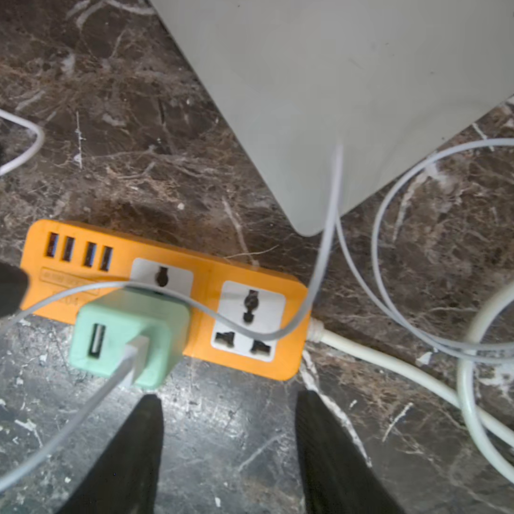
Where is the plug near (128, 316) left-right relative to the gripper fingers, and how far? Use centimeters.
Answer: 4.1 centimeters left
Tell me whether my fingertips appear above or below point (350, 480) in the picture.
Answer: above
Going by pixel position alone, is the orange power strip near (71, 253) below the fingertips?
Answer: no
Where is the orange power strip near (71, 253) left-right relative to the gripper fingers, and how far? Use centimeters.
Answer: 8.8 centimeters left
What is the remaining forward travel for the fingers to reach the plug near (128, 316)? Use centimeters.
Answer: 3.6 centimeters
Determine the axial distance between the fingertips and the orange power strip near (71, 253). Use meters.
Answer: 0.088 meters
